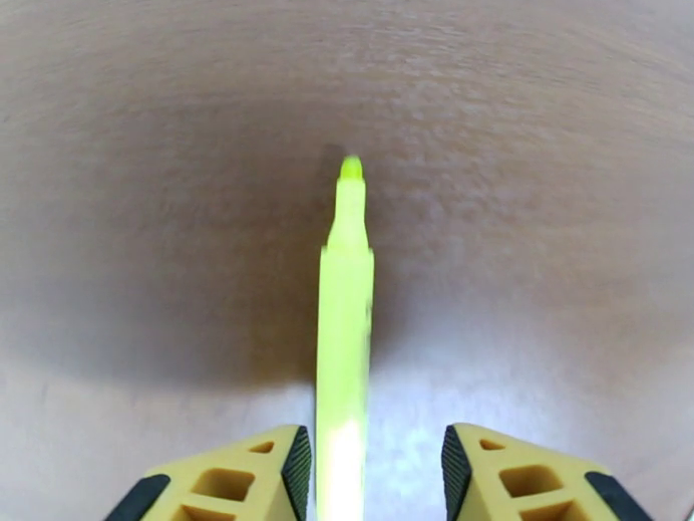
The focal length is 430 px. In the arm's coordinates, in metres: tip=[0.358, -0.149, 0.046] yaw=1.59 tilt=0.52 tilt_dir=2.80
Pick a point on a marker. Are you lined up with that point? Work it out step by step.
Marker: at (346, 257)
Going straight down, the gripper lands at: (372, 400)
Gap right in the picture: about -0.007 m
Gap up in the picture: about 0.041 m
Picture right, in the arm's axes = (cos(yaw), sin(yaw)) = (cos(1.59), sin(1.59)) = (-0.019, 1.000)
Picture up, in the arm's axes = (-sin(yaw), cos(yaw)) = (-1.000, -0.019)
Move = gap right * picture right + gap up * picture up = -0.007 * (-0.019, 1.000) + 0.041 * (-1.000, -0.019) = (-0.041, -0.008) m
Goal = tip + move = (0.358, -0.149) + (-0.041, -0.008) = (0.317, -0.157) m
Distance to move = sqrt((-0.041)^2 + (-0.008)^2) = 0.042 m
Lined up (within 0.02 m)? 0.042 >= 0.02, so no
